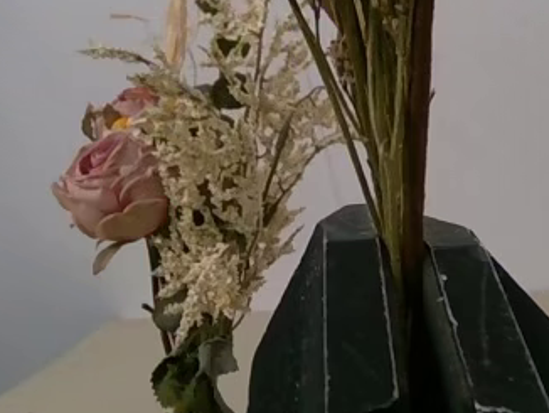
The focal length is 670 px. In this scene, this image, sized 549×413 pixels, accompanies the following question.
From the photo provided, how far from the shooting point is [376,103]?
0.078m

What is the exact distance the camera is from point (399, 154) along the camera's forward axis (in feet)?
0.248

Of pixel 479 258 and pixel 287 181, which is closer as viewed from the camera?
pixel 479 258

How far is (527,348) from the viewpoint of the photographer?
2.53 inches

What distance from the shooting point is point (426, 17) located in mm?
75

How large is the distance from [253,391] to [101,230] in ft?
0.652

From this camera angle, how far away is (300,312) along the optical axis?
0.071 m

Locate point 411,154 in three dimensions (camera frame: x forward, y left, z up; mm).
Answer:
(76, -16, 6)

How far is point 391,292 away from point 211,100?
208mm

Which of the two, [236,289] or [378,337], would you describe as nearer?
[378,337]

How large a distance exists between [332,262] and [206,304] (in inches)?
7.62

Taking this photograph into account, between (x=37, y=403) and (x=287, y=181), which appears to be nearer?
(x=287, y=181)

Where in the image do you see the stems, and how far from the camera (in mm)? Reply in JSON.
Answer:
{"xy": [413, 152], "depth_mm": 76}

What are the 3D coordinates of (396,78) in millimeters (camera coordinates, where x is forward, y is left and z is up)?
(76, -14, 15)

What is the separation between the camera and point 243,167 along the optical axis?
25.9 cm

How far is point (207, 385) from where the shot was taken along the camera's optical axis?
28.3 cm

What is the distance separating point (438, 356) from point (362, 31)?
0.128 ft

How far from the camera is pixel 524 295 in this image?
0.228ft
